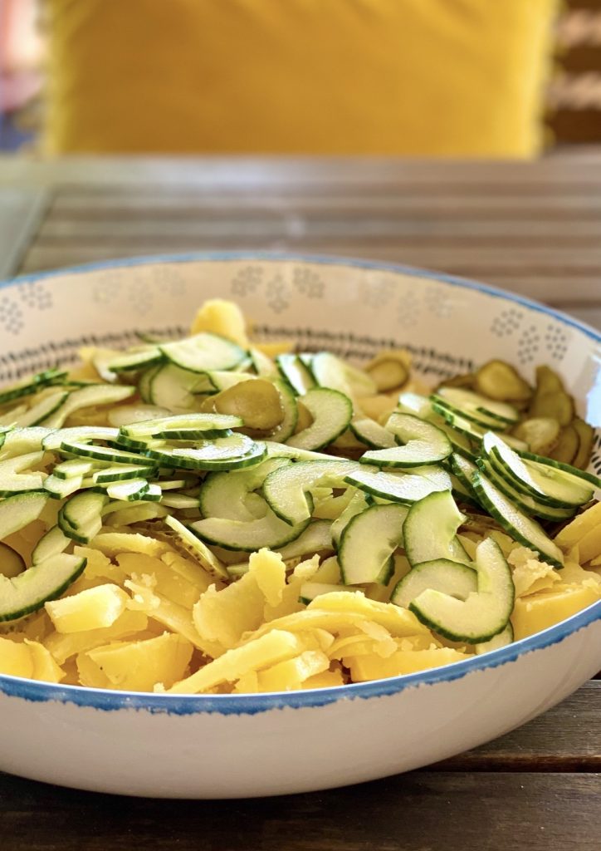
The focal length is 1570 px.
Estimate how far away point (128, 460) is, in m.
0.632
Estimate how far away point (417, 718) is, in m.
0.522
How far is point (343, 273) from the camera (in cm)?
87.6
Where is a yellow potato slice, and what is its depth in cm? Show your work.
Position in the image: (242, 662)
Endpoints: (169, 693), (300, 638)
Span in the image = √((300 − 169)² + (693 − 638)²) = 142 px
Actual span ≈ 5.0 cm
Distance from the camera = focal length × actual span ÷ span in the image = 1570 × 5.0 ÷ 142 = 55.3 cm
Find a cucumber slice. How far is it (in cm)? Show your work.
Position in the image: (248, 532)
Endpoints: (193, 532), (304, 530)
Span in the image = √((304 − 193)² + (532 − 530)²) = 111 px
Actual span ≈ 4.3 cm
Distance from the camera = focal length × actual span ÷ span in the image = 1570 × 4.3 ÷ 111 = 60.8 cm
